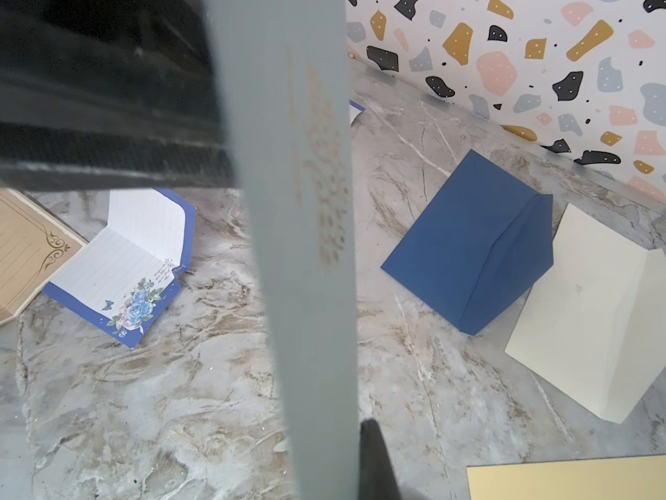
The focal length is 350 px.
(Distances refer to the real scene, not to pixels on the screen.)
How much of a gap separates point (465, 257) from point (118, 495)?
0.40 metres

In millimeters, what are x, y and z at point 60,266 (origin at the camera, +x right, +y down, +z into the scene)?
(-293, 16, 407)

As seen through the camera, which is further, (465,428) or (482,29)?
(482,29)

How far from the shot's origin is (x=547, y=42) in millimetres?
398

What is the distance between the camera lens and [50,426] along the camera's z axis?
0.35 meters

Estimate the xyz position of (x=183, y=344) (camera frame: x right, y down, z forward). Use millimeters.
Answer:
(-151, 89, 376)

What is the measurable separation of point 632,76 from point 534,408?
36.9 cm

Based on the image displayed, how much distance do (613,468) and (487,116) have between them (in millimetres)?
439

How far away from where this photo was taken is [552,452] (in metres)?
0.33

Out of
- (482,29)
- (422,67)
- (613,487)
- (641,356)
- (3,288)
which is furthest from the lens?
(422,67)

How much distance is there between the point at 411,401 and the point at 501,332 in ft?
0.41

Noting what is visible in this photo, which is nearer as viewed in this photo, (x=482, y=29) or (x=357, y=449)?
(x=357, y=449)

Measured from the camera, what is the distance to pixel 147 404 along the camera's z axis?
354 millimetres

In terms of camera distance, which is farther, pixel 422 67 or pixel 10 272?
pixel 422 67

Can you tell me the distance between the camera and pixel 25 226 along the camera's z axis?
16.69 inches

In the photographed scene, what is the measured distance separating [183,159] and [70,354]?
0.38 metres

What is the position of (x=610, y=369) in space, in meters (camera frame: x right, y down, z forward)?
(0.301, 0.121, 0.359)

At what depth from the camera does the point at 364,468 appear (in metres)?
0.07

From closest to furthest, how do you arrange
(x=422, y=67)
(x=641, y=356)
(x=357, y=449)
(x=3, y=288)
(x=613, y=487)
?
(x=357, y=449), (x=613, y=487), (x=641, y=356), (x=3, y=288), (x=422, y=67)

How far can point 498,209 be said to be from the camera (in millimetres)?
438

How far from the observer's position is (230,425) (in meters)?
0.35

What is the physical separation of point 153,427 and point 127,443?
24 mm

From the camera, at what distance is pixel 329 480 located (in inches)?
2.56
